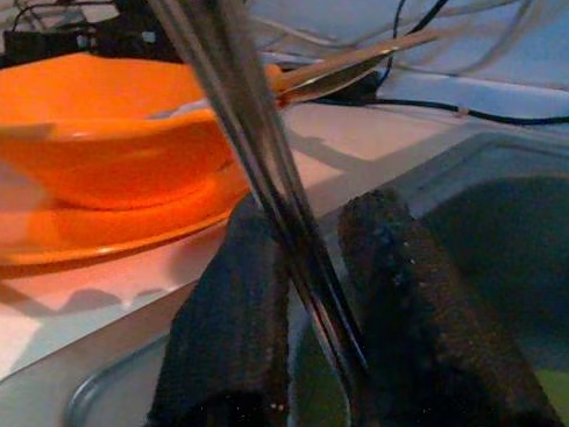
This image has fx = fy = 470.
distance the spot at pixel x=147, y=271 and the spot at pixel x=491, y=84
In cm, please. about 39.2 cm
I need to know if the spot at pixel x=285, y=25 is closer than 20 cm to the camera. no
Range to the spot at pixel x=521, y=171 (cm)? about 34.0 cm
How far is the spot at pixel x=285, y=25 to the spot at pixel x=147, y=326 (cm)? about 50.3 cm
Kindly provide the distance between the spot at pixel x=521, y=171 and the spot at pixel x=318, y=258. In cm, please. about 30.9 cm
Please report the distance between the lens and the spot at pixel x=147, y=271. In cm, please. about 19.8 cm
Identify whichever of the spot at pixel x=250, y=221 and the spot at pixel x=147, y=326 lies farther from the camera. the spot at pixel x=147, y=326
